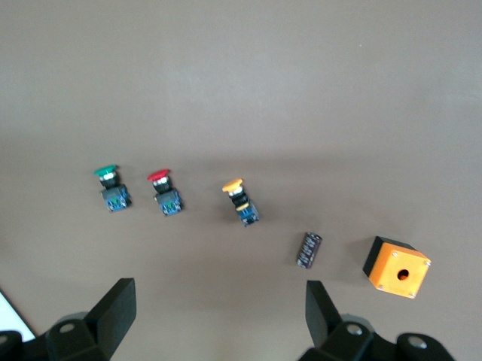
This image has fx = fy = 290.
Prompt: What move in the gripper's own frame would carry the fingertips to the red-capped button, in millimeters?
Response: Head 134 mm to the left, 30 mm up and 342 mm forward.

